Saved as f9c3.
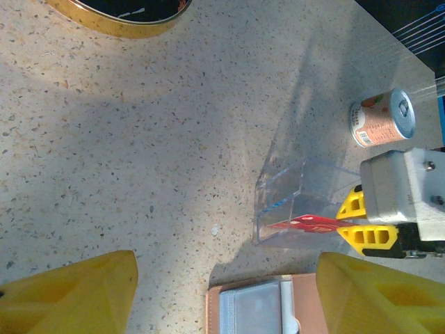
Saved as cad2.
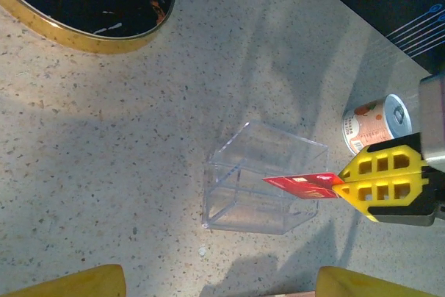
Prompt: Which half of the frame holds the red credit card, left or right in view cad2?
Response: Right.

